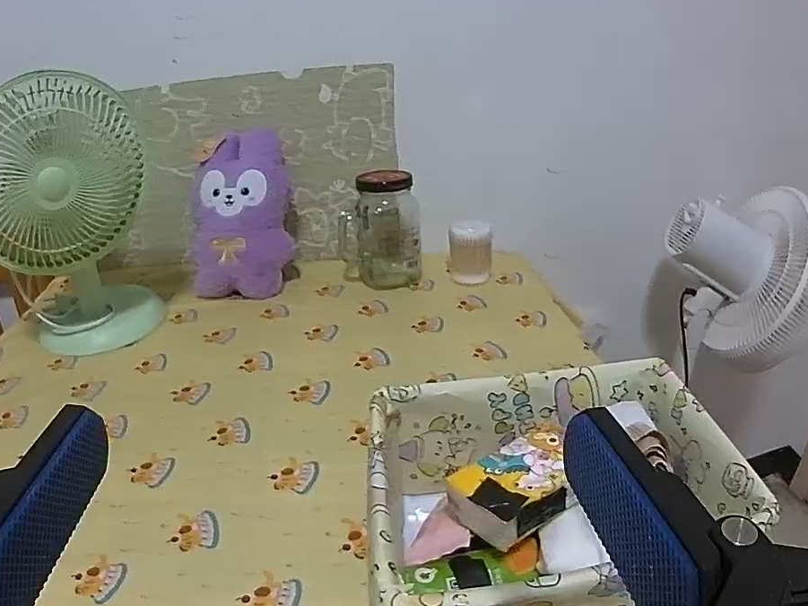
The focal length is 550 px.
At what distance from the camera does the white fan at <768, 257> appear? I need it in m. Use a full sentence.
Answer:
The white fan at <768, 257> appears at a camera distance of 0.616 meters.
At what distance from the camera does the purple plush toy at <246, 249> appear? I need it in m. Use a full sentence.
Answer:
The purple plush toy at <246, 249> appears at a camera distance of 0.699 meters.
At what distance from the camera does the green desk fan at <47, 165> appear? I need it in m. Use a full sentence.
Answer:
The green desk fan at <47, 165> appears at a camera distance of 0.491 meters.
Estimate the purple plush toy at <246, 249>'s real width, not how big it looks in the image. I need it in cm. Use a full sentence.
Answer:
The purple plush toy at <246, 249> measures 12.2 centimeters across.
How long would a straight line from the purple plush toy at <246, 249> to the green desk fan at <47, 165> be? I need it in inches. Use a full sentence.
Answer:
The segment joining the purple plush toy at <246, 249> and the green desk fan at <47, 165> has a length of 11.1 inches.
